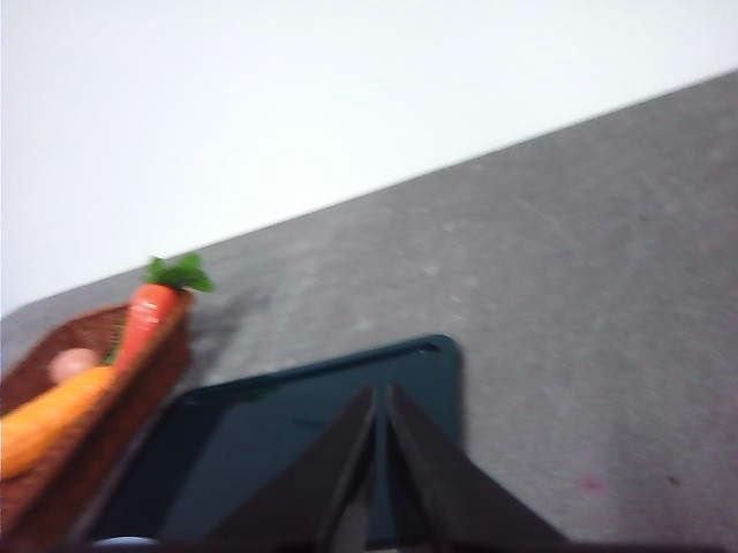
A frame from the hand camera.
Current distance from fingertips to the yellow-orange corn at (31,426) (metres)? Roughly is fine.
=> Roughly 0.44 m
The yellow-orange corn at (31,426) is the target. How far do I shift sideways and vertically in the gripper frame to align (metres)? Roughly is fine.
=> 0.29 m left, then 0.20 m down
